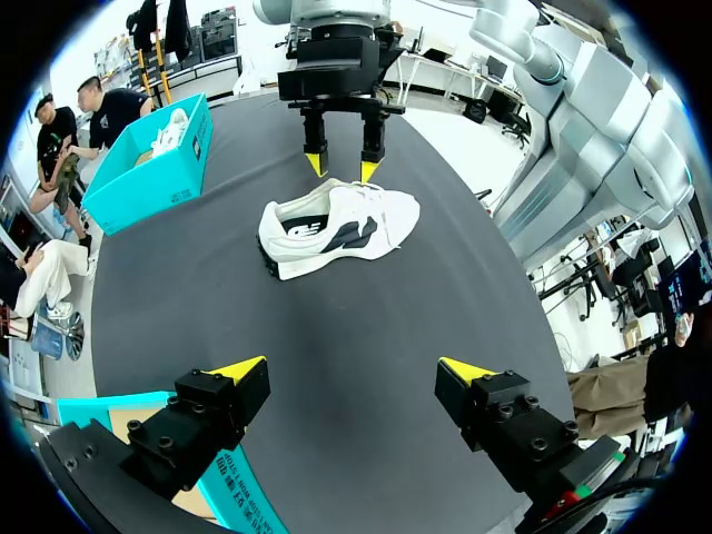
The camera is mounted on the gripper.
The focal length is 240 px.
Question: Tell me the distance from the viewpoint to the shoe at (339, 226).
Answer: approx. 322 millimeters

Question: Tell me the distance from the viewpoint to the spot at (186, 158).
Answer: approx. 338 millimeters

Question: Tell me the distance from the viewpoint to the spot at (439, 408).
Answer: approx. 305 millimeters

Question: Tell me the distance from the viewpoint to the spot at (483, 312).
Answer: approx. 391 millimeters

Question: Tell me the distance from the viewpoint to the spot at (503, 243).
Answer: approx. 484 millimeters

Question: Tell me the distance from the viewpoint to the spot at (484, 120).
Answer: approx. 2949 millimeters

